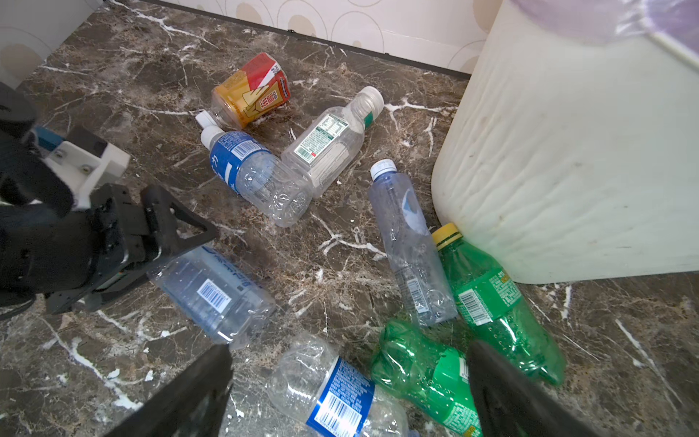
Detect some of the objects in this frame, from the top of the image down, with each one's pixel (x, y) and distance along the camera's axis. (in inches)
1. clear plastic bottle: [322, 152]; 11.4 in
2. white trash bin: [560, 158]; 5.5 in
3. clear plastic bottle: [283, 194]; 10.6 in
4. clear plastic bottle: [411, 250]; 10.0 in
5. clear plastic bottle: [210, 290]; 9.5 in
6. green plastic bottle: [491, 304]; 9.1 in
7. green plastic bottle: [417, 369]; 8.6 in
8. clear plastic bottle: [310, 384]; 8.2 in

